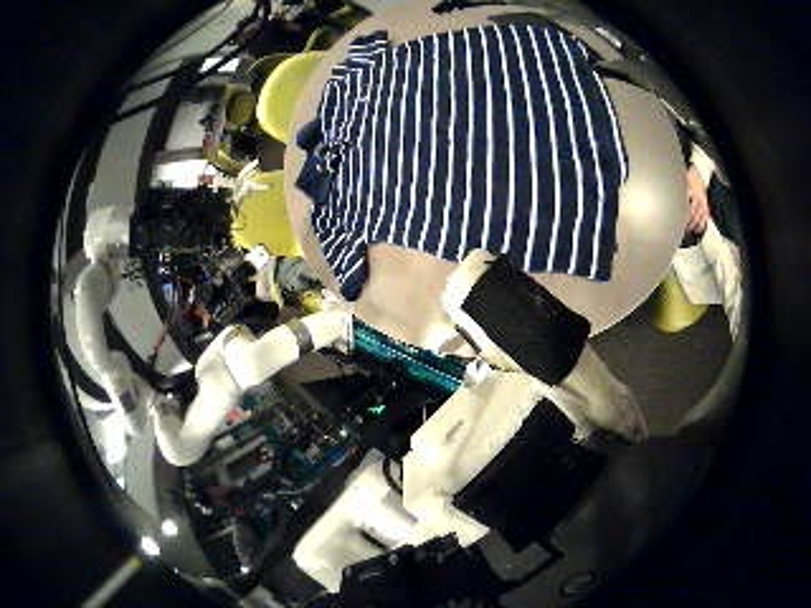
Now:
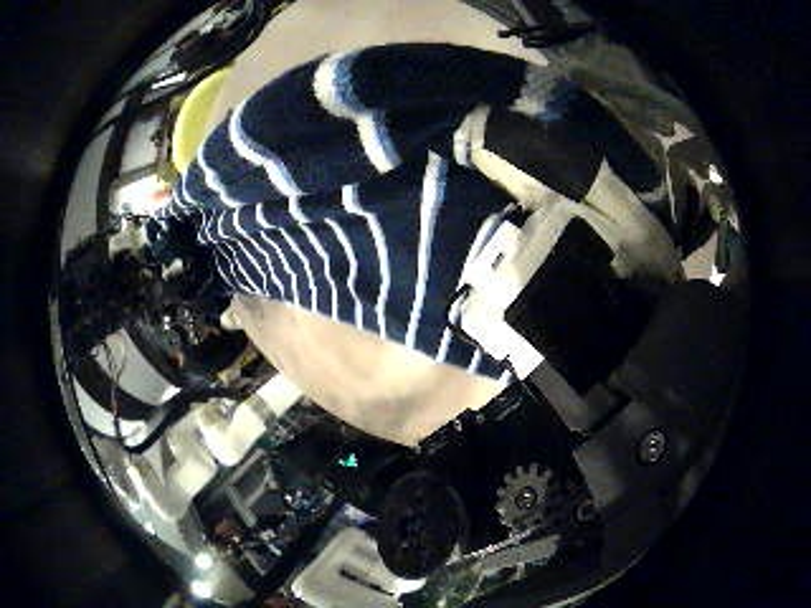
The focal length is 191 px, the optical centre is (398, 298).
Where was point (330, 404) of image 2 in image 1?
[386, 316]
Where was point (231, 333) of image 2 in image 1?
[264, 303]
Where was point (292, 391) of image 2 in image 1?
[335, 327]
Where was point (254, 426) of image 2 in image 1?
[288, 350]
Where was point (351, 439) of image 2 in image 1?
[386, 384]
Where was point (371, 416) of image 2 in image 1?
[434, 315]
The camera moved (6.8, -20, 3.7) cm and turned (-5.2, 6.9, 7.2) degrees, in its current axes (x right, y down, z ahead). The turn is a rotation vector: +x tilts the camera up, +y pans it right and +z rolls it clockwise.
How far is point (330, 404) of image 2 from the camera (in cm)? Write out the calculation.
In image 1: (386, 316)
Lens distortion: too large to triangulate
Depth by eye ≈ 33.2 cm
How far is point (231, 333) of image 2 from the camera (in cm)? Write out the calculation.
In image 1: (264, 303)
Lens distortion: too large to triangulate
Depth by eye ≈ 118.5 cm
